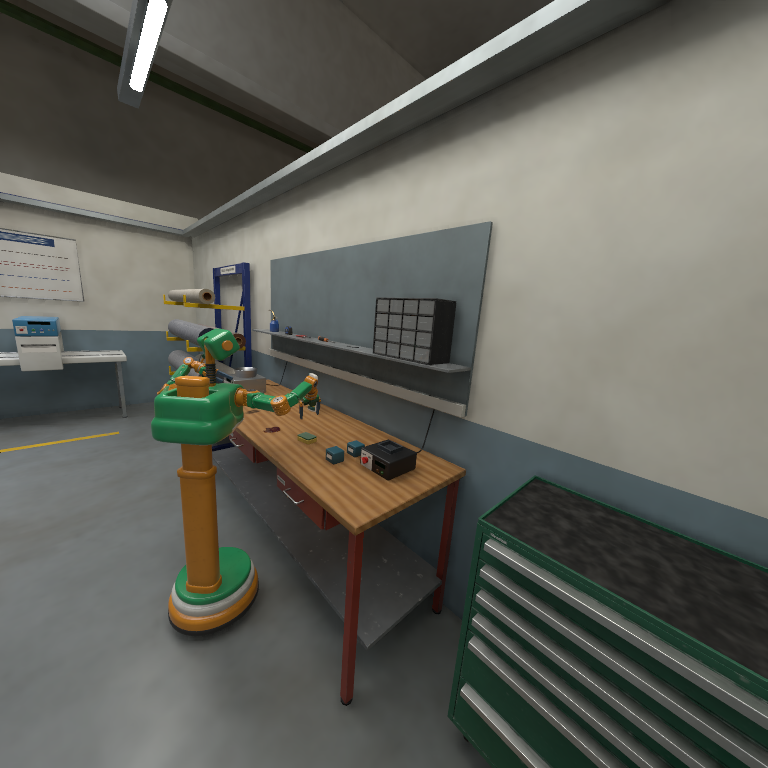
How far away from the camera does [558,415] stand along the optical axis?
1224 mm

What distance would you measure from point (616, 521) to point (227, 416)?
154.2cm

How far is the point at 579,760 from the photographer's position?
82.5cm

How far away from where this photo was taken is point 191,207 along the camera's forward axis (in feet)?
23.934

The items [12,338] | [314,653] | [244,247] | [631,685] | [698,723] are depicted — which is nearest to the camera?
[698,723]

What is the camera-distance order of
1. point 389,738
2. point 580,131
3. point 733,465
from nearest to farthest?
point 733,465 < point 580,131 < point 389,738

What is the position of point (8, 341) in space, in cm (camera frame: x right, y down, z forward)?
(-451.7, -51.1, 372.7)

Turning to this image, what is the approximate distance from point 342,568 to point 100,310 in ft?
15.986

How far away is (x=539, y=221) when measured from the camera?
3.956ft

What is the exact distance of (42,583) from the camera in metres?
1.709

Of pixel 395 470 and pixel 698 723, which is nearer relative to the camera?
pixel 698 723

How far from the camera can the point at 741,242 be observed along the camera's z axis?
0.846 m

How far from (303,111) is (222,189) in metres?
2.653

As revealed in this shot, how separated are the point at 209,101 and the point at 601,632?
9324 mm

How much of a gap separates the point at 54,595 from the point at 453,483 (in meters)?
2.190

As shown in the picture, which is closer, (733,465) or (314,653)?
(733,465)

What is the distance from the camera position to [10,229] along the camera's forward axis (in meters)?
3.560

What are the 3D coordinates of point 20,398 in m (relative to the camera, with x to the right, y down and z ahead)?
(-4.561, 0.182, 3.887)

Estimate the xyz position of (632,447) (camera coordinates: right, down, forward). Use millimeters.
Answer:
(853, 218, 1064)

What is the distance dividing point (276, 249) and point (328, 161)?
1025 mm

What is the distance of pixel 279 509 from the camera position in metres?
2.128

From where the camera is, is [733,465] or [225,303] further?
[225,303]

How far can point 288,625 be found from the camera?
1.579 metres
